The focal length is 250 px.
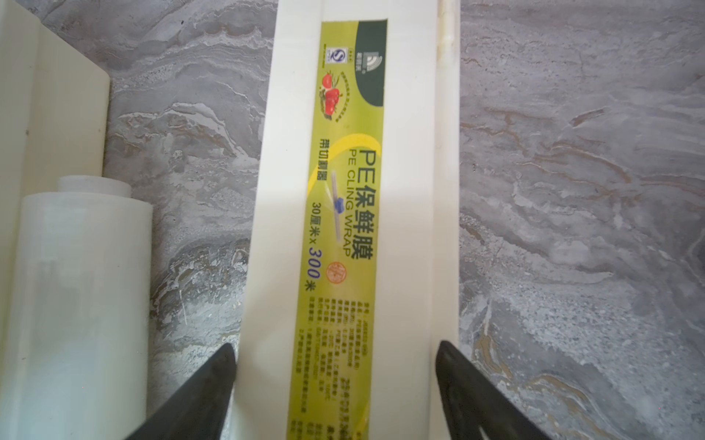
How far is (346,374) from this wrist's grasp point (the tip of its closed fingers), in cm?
0.7

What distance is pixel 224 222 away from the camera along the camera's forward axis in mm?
208

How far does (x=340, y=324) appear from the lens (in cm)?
9.2

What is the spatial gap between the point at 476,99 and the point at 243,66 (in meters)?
0.20

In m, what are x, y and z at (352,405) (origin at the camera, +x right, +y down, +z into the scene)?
(0.005, 0.063, 0.088)

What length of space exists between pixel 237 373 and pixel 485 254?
0.557ft

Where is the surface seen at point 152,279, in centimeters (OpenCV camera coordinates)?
(-15.7, 5.0, 21.0)

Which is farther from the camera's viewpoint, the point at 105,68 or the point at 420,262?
the point at 105,68

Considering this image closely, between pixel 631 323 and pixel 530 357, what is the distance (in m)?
0.07

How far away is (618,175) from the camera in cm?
17.3

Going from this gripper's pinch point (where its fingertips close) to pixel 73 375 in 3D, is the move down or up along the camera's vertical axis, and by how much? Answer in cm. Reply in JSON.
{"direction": "down", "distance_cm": 3.4}

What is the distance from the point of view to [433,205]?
9.9cm

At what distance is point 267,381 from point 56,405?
0.477 ft

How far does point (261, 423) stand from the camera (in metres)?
0.09

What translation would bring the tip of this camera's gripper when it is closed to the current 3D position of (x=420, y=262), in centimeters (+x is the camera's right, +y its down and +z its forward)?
(3.1, -3.4, 0.0)

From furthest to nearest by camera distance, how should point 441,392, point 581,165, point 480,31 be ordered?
point 480,31 → point 581,165 → point 441,392

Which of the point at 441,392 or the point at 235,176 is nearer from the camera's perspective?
the point at 441,392

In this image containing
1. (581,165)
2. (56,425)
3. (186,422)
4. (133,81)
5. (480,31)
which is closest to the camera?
(186,422)

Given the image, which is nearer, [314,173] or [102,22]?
[314,173]

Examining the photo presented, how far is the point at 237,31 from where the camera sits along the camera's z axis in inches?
9.25

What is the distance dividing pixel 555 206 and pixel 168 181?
1.019ft

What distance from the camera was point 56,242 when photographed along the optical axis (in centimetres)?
14.9

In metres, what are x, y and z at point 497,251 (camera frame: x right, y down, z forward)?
(0.114, 0.023, 0.176)

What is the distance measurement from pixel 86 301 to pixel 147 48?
0.755 feet

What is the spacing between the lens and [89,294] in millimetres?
150

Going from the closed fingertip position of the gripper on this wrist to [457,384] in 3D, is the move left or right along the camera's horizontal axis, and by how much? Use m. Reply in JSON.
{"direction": "right", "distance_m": 0.038}

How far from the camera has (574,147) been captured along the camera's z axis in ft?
0.59
